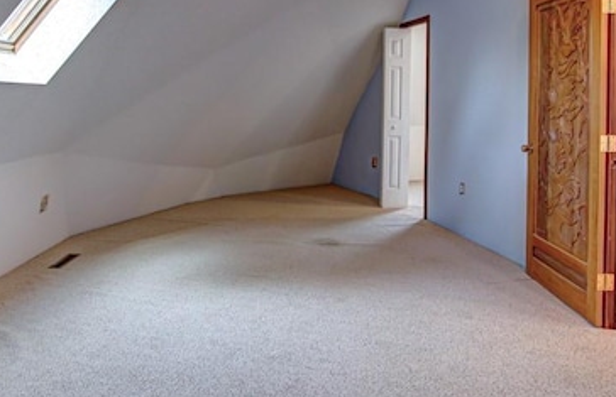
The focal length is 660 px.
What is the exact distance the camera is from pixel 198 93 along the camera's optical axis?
549cm

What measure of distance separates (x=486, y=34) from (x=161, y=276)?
2.95m

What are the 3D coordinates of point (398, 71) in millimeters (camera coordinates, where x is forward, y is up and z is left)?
(6814, 1319, -936)

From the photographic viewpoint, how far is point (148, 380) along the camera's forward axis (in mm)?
2714

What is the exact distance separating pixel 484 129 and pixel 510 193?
0.62 meters

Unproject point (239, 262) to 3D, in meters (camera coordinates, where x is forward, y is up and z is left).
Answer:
(4.65, -0.45, 0.48)

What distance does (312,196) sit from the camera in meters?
7.80

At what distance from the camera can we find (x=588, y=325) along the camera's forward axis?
3.44 meters

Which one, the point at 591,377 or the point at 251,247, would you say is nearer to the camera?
the point at 591,377

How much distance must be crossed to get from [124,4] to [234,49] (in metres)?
1.73

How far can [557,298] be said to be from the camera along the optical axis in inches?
152

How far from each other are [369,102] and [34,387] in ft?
19.2

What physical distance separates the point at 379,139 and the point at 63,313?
15.4 ft

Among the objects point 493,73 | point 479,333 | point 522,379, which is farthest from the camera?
point 493,73

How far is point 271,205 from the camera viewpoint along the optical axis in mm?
7149

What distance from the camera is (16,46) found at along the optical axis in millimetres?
3515

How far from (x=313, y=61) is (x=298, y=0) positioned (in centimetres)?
121

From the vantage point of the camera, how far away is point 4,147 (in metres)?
3.86

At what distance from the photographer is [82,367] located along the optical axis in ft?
9.25

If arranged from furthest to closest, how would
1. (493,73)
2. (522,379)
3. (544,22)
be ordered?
(493,73)
(544,22)
(522,379)

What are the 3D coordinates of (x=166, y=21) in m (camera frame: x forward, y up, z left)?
(4.10, 1.12, 0.89)

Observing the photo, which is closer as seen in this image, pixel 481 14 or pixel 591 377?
pixel 591 377

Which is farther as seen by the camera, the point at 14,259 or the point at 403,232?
the point at 403,232
